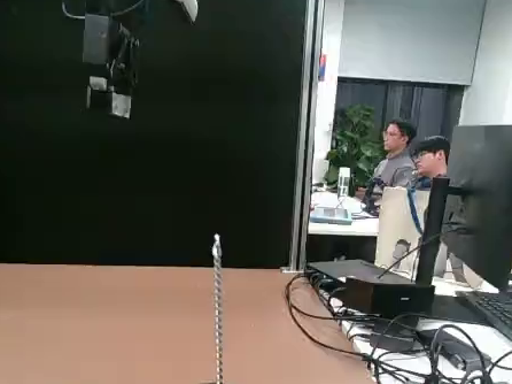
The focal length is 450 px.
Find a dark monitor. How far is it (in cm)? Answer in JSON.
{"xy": [491, 158], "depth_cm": 94.7}
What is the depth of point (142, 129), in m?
1.23
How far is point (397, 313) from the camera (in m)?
1.00
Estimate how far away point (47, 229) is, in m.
1.27
